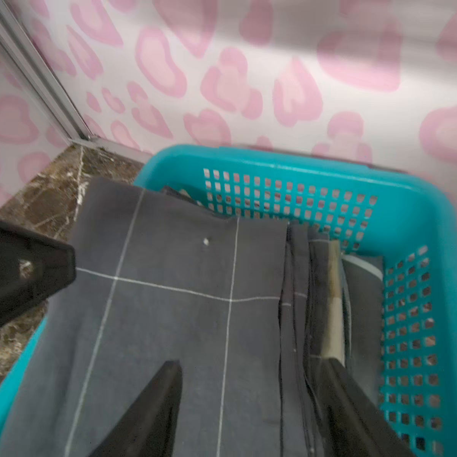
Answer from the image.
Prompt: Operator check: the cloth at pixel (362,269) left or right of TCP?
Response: Right

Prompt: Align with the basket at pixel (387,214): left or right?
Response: Right

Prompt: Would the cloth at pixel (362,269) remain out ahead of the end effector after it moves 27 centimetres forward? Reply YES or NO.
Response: NO

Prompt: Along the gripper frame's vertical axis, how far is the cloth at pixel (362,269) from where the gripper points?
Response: Down: 5.1 centimetres

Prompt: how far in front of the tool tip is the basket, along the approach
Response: ~14.7 centimetres

